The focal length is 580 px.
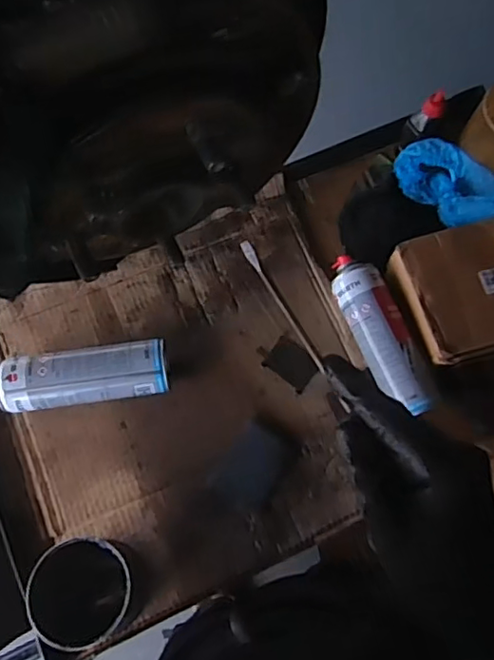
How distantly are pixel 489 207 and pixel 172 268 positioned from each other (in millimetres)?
415

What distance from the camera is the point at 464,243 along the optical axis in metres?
0.72

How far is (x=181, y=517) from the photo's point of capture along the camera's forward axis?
2.277ft

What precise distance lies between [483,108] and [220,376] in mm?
454

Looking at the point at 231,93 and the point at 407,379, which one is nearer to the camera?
the point at 231,93

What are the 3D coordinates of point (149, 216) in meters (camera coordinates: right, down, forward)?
(-0.065, -0.075, 0.384)

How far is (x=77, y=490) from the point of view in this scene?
70.3 centimetres

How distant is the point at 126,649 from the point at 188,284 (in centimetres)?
107.6

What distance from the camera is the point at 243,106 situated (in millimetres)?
334

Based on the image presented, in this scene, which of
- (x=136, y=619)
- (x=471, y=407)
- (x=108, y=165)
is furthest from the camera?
(x=471, y=407)

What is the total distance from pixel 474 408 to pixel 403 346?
127 mm

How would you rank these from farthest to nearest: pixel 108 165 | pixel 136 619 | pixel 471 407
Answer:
pixel 471 407
pixel 136 619
pixel 108 165

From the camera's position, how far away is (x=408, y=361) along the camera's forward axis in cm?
69.0

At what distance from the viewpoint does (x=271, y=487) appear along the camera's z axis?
0.71 meters

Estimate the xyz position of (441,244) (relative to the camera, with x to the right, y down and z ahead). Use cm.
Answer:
(24.4, -10.7, 72.1)

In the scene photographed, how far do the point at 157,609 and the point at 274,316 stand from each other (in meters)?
0.38

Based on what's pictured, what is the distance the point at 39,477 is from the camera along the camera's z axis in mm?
704

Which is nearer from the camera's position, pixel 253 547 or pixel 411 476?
pixel 411 476

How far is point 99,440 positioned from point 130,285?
8.01 inches

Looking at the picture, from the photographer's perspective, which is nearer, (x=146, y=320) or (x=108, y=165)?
(x=108, y=165)

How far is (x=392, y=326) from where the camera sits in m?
0.71

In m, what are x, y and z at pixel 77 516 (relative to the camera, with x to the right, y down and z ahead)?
(-0.202, 0.222, 0.695)

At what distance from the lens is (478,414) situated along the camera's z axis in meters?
0.72
